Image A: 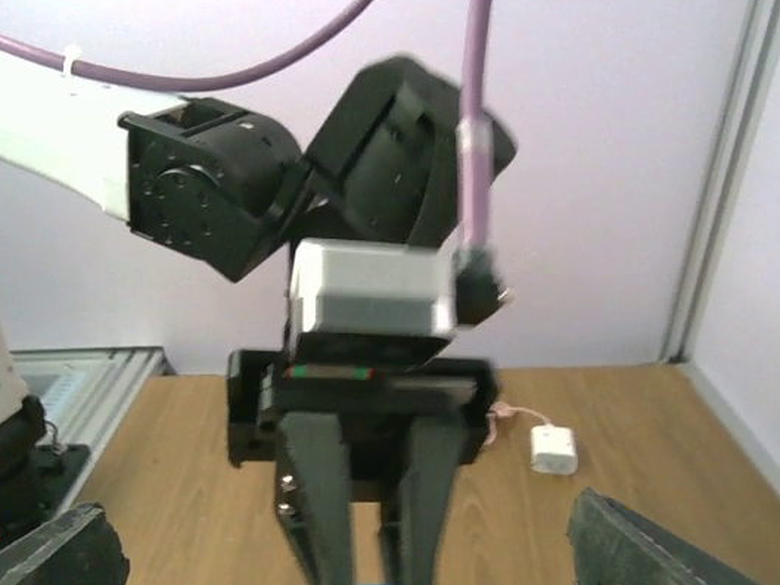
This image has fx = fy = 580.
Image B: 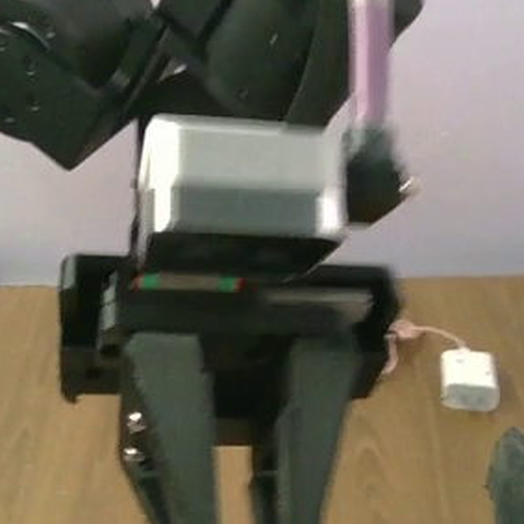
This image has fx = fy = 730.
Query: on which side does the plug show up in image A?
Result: right
